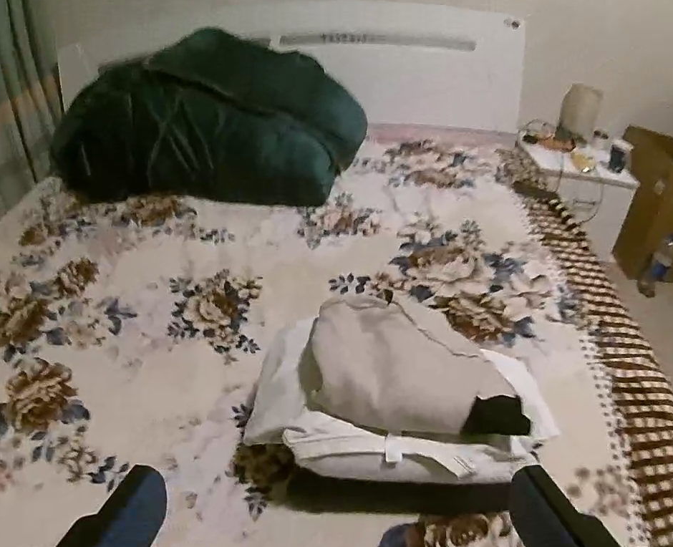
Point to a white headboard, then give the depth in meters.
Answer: (x=403, y=64), 1.433m
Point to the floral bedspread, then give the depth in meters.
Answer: (x=160, y=328), 0.741m
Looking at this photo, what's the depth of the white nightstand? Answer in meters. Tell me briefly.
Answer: Roughly 1.399m.
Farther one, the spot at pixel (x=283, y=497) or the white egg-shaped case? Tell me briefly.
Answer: This photo doesn't show any white egg-shaped case.
